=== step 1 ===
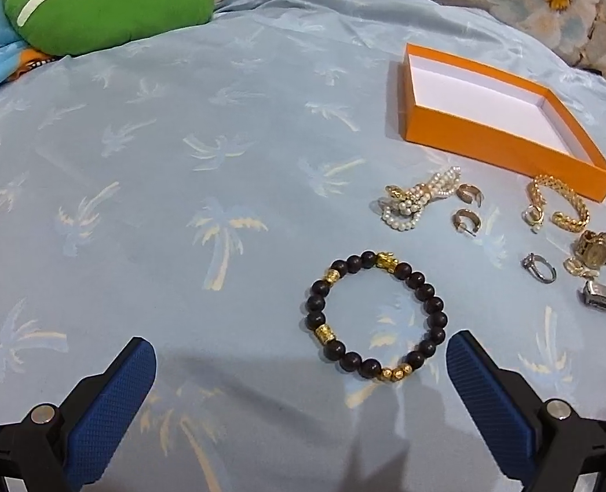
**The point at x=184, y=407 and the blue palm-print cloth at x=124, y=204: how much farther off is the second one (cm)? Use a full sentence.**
The camera's distance to the blue palm-print cloth at x=124, y=204 is greater than its distance to the point at x=184, y=407 by 6.8 cm.

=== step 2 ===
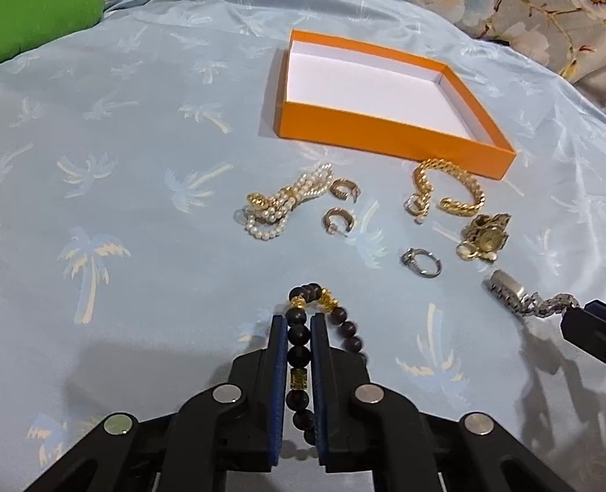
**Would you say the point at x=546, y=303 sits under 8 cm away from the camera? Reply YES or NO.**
NO

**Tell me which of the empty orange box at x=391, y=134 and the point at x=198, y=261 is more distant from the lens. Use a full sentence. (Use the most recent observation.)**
Depth comparison of the empty orange box at x=391, y=134 and the point at x=198, y=261: the farther is the empty orange box at x=391, y=134.

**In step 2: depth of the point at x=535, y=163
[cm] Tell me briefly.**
The depth of the point at x=535, y=163 is 33.4 cm.

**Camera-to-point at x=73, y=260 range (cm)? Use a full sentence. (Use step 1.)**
From the lens, the point at x=73, y=260 is about 15.9 cm away.

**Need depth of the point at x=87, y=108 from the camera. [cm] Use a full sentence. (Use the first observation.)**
Relative to the camera, the point at x=87, y=108 sits at a depth of 26.9 cm.

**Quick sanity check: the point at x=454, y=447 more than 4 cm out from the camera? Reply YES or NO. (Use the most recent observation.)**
YES

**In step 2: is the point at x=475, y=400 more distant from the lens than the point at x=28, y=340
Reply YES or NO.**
YES

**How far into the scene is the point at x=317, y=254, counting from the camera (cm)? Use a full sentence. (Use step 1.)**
The point at x=317, y=254 appears at a camera distance of 17.7 cm.

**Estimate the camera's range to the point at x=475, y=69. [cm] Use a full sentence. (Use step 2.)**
The camera sees the point at x=475, y=69 at a depth of 45.4 cm.

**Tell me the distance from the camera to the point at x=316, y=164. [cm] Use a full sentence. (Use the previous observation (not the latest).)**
Looking through the camera, the point at x=316, y=164 is about 22.8 cm away.

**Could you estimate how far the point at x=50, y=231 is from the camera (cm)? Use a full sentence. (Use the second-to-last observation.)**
In camera coordinates, the point at x=50, y=231 has a depth of 16.9 cm.

